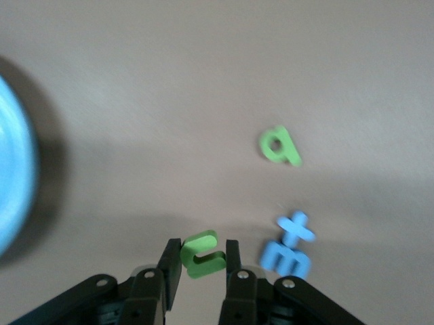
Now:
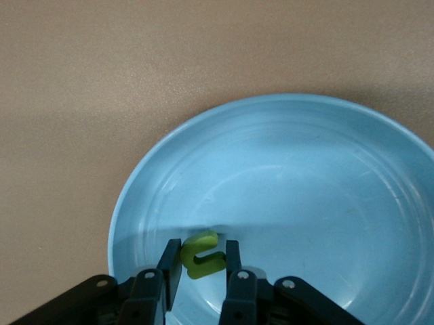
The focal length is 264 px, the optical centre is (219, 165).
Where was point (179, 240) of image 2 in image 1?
on the gripper
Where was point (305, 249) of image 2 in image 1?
out of view
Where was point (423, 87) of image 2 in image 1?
[45, 50]
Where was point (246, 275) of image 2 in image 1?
on the gripper
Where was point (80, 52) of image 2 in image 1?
out of view
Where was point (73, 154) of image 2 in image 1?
out of view
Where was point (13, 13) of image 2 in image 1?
out of view
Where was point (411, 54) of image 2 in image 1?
[37, 27]
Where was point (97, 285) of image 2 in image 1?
on the gripper
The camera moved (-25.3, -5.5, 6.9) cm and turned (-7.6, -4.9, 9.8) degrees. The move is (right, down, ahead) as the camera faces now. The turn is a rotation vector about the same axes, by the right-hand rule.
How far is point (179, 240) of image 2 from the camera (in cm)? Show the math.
In image 1: it moves with the camera, so can't triangulate
Depth by eye: about 16.0 cm
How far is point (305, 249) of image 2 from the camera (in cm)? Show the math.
In image 1: out of view, so can't triangulate
Depth by eye: about 16.5 cm
